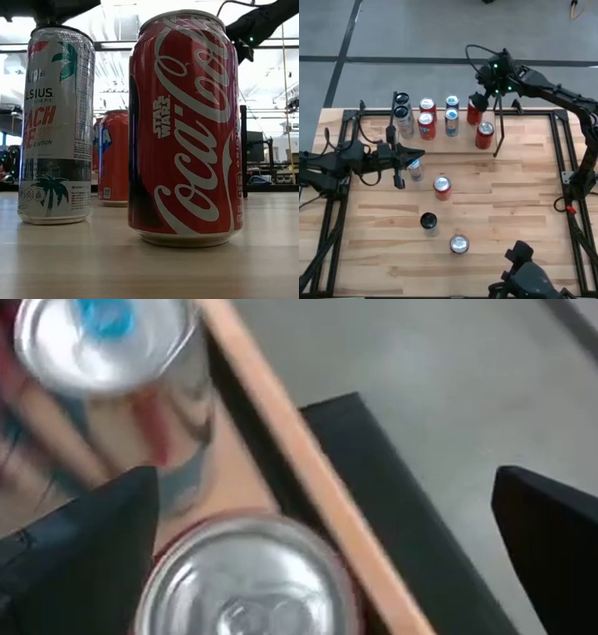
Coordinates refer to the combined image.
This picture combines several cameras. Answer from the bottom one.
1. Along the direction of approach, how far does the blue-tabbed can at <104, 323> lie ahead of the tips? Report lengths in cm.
It's 5.3 centimetres.
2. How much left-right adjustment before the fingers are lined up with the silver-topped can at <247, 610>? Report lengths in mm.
Something like 21 millimetres left.
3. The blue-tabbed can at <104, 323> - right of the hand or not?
No.
